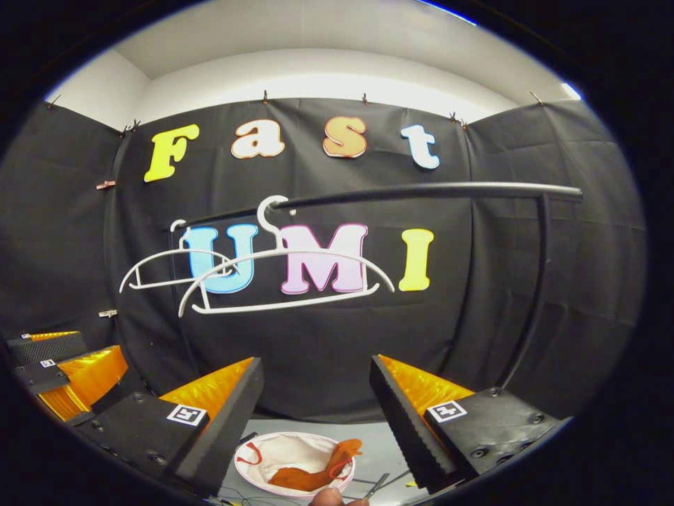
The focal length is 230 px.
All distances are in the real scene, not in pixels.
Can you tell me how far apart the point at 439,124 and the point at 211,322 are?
1.62 meters

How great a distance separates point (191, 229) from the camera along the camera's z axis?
76.1 cm

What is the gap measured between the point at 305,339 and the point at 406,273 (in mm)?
519

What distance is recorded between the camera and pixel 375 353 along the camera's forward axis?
89.5 cm

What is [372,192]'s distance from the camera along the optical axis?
24.8cm

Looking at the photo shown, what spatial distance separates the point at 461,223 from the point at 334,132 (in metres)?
0.76

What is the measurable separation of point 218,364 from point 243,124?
1.22 m

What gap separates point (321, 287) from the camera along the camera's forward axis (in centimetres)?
84.0

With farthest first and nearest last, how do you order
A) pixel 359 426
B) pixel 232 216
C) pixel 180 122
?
pixel 359 426, pixel 180 122, pixel 232 216

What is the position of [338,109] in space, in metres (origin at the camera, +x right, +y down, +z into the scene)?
(0.027, -0.785, 0.881)

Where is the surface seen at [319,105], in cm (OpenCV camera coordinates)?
(-6.2, -79.9, 86.0)

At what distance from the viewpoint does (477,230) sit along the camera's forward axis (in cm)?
98.1

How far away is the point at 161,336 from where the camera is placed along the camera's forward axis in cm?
73.2

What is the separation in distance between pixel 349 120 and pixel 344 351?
1.17 meters

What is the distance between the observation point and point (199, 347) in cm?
75.3

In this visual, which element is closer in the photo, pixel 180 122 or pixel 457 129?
pixel 180 122

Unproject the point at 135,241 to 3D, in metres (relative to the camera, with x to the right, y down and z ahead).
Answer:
(-0.887, -0.068, 0.698)

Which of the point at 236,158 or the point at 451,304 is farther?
the point at 451,304

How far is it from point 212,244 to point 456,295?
3.676 feet

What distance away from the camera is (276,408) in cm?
82.7

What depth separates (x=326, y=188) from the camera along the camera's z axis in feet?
2.84

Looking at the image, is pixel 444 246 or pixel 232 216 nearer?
pixel 232 216

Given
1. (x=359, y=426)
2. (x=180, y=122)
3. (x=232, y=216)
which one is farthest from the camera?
(x=359, y=426)
